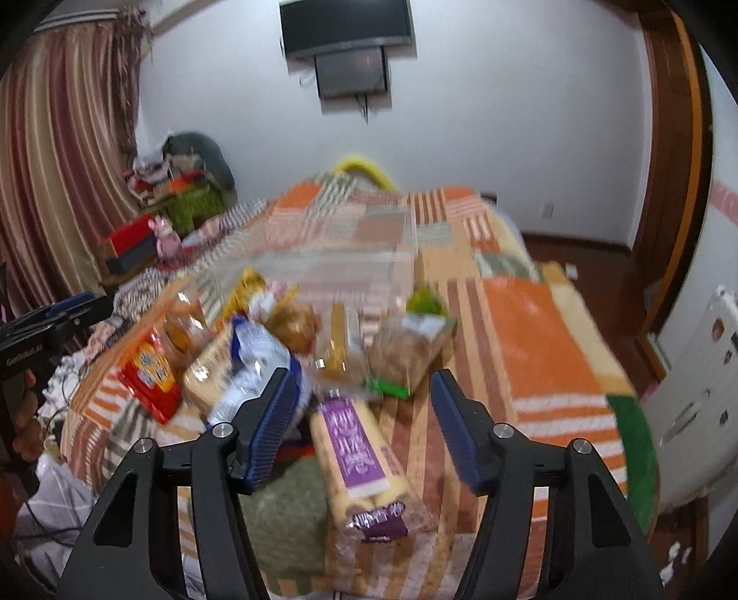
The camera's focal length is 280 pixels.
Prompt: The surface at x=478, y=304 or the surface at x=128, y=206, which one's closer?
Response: the surface at x=478, y=304

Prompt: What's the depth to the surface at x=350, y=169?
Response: ~1.58 metres

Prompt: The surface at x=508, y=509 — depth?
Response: ~0.04 metres

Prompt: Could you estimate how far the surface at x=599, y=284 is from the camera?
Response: ~1.24 metres

